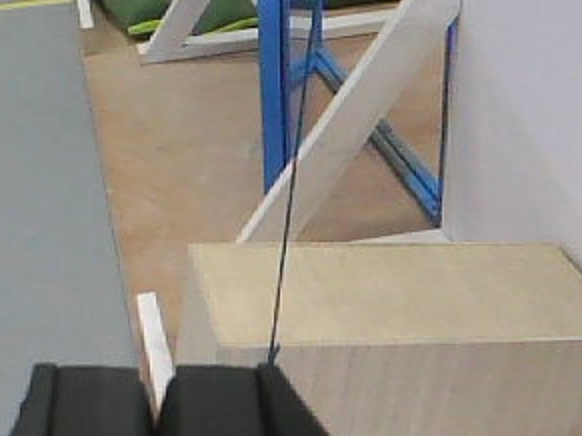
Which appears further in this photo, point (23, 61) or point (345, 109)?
point (23, 61)

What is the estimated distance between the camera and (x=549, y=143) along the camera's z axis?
4.396ft

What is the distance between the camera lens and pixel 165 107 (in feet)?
7.76

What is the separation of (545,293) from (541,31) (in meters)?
0.34

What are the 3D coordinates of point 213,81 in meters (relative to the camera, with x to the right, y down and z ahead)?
(-0.195, -0.346, 2.484)

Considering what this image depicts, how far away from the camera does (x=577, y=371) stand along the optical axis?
1.18m

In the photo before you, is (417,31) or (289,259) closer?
(289,259)

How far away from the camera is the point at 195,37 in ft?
8.76

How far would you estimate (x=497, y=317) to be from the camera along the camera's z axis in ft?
3.86

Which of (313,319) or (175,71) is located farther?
(175,71)

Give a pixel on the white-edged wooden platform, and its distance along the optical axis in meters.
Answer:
(177, 169), 2.087 meters

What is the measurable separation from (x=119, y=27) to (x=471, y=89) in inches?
61.03

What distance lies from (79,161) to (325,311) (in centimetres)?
117.3

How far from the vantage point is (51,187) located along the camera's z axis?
81.31 inches

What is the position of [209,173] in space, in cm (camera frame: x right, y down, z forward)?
(-17.0, -9.4, 206.6)

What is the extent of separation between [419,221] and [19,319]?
0.74 m

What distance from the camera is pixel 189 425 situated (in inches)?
4.27

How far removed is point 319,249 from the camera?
1256mm
